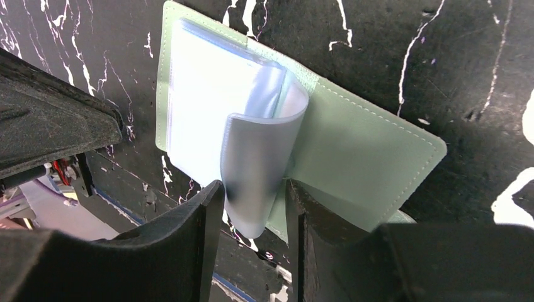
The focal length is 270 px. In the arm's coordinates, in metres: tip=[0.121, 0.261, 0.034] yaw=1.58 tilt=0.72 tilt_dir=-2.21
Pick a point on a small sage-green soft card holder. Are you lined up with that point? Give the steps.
Small sage-green soft card holder: pixel (366, 156)
Going straight down, the gripper lands at: (253, 186)
Gap right in the image ≈ 0.051 m
Gap up in the image ≈ 0.024 m
Image right, in the arm's axes = (cos(yaw), sin(yaw)) = (cos(1.58), sin(1.58)) = (-0.009, 1.000)
Image up, in the arm's axes = (-sin(yaw), cos(yaw)) = (-1.000, -0.009)
Move = gap right · image right + gap up · image up = 0.051 · (-0.009, 1.000) + 0.024 · (-1.000, -0.009) = (-0.024, 0.051) m
New position = tip + move = (0.121, 0.261) + (-0.024, 0.051) = (0.097, 0.312) m
Distance to move = √((-0.024)² + 0.051²) = 0.056 m
Lined up (within 0.02 m)? 0.056 ≥ 0.02, so no
